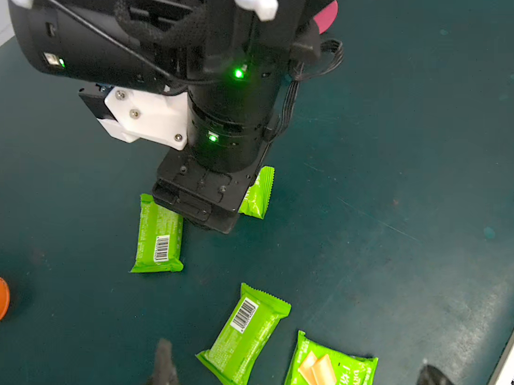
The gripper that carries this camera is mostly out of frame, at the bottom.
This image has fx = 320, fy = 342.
Along where the gripper points, the separation between its tips and the picture-side packet at x=330, y=380 is 4.4 inches.
Centering the tool tip on the picture-side packet at x=330, y=380 calls for a sideways translation of 1.1 inches to the right.
